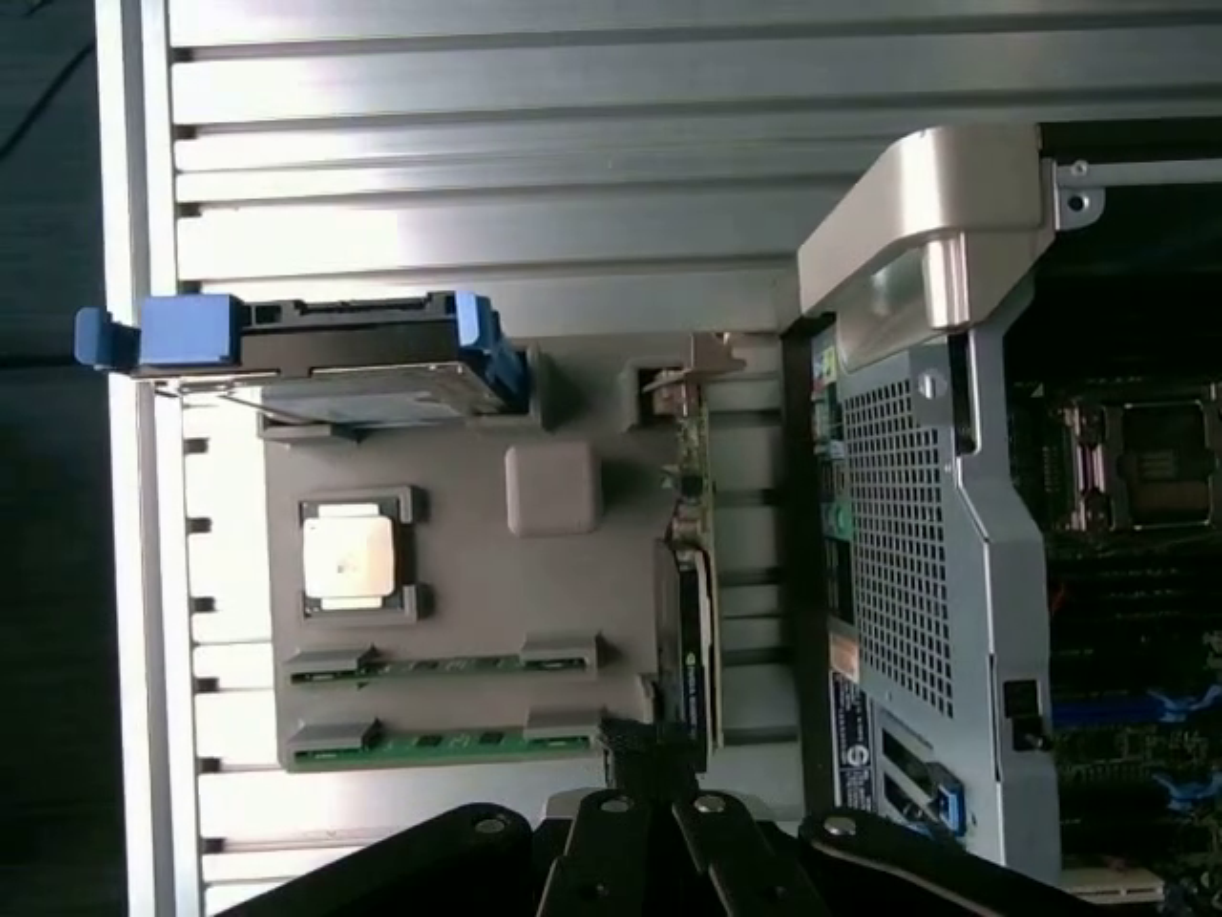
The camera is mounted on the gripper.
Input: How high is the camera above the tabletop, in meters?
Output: The camera is 0.37m above the tabletop.
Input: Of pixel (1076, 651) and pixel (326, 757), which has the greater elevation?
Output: The one that's higher is pixel (326, 757).
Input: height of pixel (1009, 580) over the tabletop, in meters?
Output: Relative to the tabletop, the height of pixel (1009, 580) is 0.15m.
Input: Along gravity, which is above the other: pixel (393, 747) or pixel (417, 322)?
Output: Of pixel (393, 747) and pixel (417, 322), pixel (417, 322) is higher.
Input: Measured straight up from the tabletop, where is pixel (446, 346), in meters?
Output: Measured up from the tabletop, pixel (446, 346) is at 0.15m.
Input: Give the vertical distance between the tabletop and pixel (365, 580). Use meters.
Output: Pixel (365, 580) is 0.02m above the tabletop.
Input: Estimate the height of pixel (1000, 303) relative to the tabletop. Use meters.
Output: Relative to the tabletop, the height of pixel (1000, 303) is 0.15m.
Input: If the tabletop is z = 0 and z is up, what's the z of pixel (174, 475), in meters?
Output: Measured up from the tabletop, pixel (174, 475) is at 0.00m.
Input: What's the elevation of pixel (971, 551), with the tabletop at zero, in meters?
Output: Pixel (971, 551) is 0.15m above the tabletop.
